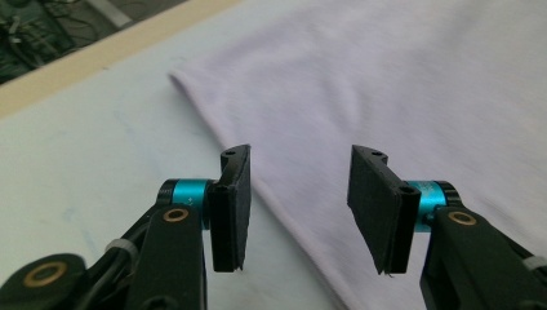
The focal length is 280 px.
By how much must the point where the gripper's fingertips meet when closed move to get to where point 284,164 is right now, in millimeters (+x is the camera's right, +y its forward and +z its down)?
(-3, 71, -1)

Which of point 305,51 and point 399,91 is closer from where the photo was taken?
point 399,91

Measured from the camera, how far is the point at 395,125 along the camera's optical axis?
0.194 metres

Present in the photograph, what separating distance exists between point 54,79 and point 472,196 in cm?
34.0

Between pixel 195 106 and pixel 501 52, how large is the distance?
0.819 ft

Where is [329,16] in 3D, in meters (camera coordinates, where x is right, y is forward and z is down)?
(0.053, 0.267, -0.133)

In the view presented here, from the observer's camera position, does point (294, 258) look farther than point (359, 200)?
Yes

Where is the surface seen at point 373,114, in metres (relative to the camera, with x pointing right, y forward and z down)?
(0.071, 0.200, -0.029)

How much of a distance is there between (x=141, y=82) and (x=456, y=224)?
0.241 metres

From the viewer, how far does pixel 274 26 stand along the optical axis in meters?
0.263

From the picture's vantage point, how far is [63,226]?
17.0cm

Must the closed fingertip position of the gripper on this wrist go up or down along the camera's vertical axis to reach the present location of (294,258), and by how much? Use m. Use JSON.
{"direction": "down", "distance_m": 0.050}

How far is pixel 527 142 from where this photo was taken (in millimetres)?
181

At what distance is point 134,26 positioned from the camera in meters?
0.288

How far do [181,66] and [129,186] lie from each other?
115 millimetres

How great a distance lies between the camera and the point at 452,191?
0.079m

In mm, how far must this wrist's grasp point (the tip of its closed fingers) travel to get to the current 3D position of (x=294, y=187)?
63

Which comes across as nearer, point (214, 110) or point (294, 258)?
point (294, 258)

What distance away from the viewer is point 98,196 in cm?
18.0

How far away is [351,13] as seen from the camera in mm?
266

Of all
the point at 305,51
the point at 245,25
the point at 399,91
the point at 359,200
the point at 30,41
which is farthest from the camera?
the point at 30,41

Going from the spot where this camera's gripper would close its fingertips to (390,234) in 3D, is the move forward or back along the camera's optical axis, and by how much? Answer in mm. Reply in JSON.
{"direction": "back", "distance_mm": 40}

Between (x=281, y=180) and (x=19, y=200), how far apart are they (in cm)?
17.2

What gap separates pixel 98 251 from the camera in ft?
0.529

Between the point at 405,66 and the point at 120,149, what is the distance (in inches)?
8.90

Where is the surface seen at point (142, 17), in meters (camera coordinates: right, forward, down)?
(-0.659, 1.397, -0.692)

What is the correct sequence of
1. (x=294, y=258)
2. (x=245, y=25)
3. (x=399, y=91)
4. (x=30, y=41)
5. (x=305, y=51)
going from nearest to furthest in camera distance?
(x=294, y=258)
(x=399, y=91)
(x=305, y=51)
(x=245, y=25)
(x=30, y=41)
